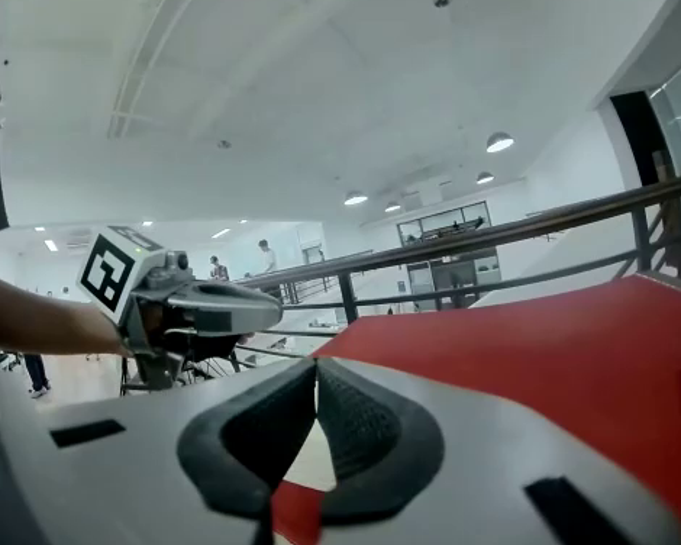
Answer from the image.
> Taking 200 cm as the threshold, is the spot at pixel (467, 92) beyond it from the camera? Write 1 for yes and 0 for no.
1
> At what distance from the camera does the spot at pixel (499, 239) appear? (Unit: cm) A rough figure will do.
78 cm.
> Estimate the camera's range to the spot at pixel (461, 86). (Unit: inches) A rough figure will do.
117 in.
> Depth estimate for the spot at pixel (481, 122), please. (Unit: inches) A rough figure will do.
161 in.
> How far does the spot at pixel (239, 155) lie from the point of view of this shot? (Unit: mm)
3683 mm.
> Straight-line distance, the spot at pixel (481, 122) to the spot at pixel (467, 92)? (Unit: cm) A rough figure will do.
136 cm.
